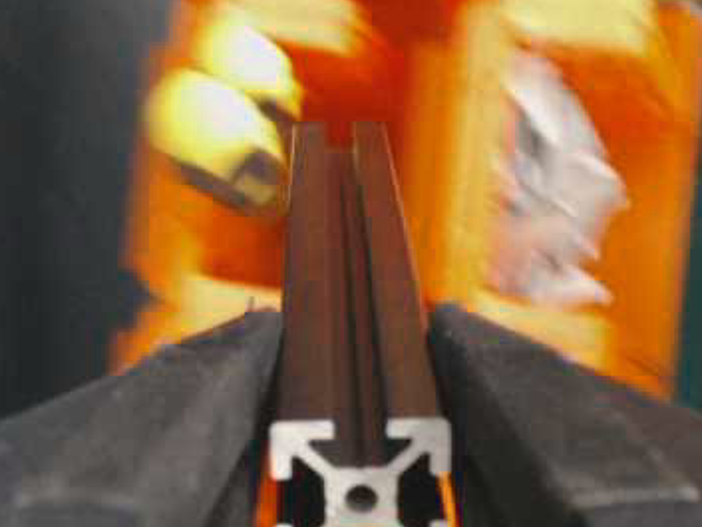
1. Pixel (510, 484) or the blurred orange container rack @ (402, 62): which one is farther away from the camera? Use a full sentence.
Of pixel (510, 484) and the blurred orange container rack @ (402, 62), the more remote from the camera is the blurred orange container rack @ (402, 62).
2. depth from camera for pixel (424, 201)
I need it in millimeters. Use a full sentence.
Pixel (424, 201) lies at roughly 425 millimeters from the camera.
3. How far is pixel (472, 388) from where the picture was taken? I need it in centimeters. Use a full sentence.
In camera coordinates, pixel (472, 388) has a depth of 12.6 centimeters.
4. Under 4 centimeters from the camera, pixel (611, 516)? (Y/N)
N
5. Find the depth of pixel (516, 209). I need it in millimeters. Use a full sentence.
The distance between the lens and pixel (516, 209) is 437 millimeters.
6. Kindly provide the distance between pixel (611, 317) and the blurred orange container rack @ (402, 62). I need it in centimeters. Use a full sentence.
The blurred orange container rack @ (402, 62) lies at a distance from pixel (611, 317) of about 14.4 centimeters.
